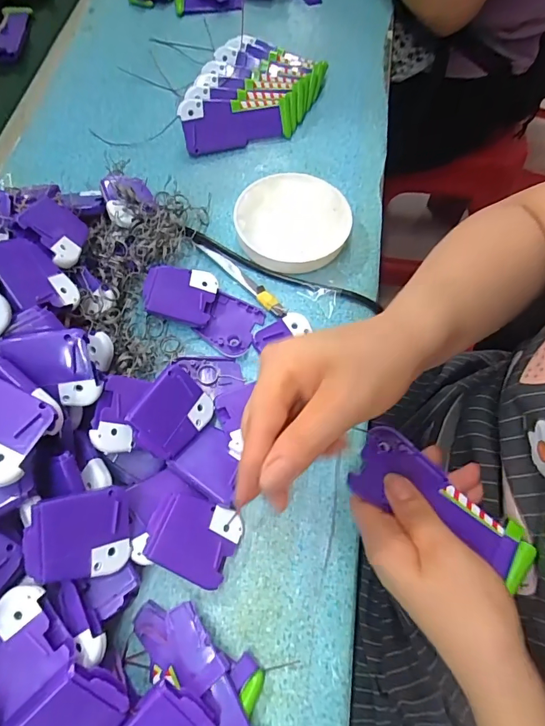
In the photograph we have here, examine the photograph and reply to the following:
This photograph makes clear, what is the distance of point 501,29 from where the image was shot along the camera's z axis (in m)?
0.634

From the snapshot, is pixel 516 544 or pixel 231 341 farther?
pixel 231 341

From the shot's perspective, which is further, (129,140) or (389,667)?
(129,140)

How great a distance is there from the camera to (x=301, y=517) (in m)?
0.318

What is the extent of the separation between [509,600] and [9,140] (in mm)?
605

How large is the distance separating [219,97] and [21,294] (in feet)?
1.032

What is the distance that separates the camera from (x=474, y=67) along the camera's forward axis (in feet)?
2.192

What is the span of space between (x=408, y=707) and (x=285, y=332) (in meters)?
0.339

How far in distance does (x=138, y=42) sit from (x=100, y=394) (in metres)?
0.508

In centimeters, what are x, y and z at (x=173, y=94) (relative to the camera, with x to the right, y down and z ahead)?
(-12.3, -32.6, 49.6)

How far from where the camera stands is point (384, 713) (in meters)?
0.386

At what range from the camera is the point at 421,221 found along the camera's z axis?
1389 mm

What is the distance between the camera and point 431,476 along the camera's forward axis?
0.306 meters

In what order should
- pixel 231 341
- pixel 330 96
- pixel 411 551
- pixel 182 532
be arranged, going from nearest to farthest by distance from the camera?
1. pixel 411 551
2. pixel 182 532
3. pixel 231 341
4. pixel 330 96

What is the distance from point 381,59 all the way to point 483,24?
195 mm

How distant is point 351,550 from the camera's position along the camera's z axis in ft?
1.026

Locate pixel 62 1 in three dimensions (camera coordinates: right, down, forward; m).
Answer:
(-0.340, -0.581, 0.634)

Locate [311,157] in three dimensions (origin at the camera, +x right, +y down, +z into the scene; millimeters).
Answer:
(39, -224, 465)

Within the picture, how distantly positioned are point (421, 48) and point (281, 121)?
1.188 ft

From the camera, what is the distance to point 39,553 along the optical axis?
232mm

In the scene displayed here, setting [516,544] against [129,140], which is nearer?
[516,544]

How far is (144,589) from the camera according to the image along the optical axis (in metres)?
0.293

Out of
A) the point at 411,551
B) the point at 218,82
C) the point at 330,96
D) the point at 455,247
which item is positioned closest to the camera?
the point at 411,551
